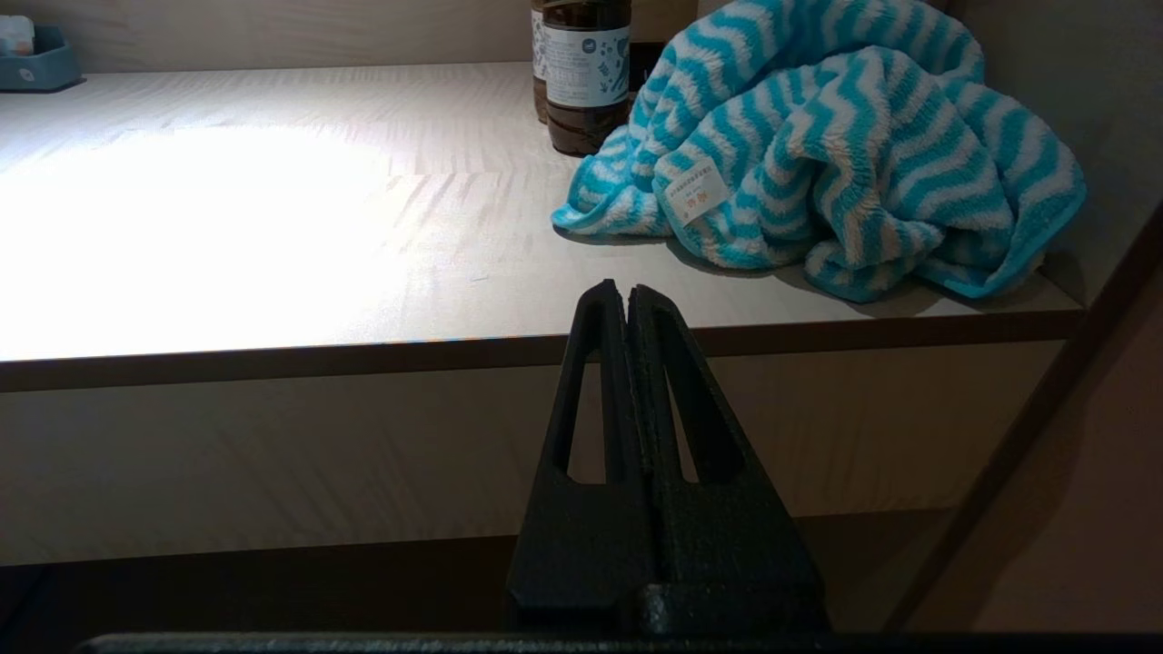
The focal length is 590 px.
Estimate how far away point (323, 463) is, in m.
0.329
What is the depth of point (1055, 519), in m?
0.349
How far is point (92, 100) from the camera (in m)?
0.593
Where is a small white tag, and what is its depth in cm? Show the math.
Position in the image: (698, 195)
Edge pixels: (671, 207), (720, 176)
Span in the image = sqrt((720 - 671)^2 + (207 - 176)^2) = 58 px
Actual span: about 3.0 cm
Distance from the camera = focal length * actual span / span in the image = 590 * 3.0 / 58 = 30.5 cm
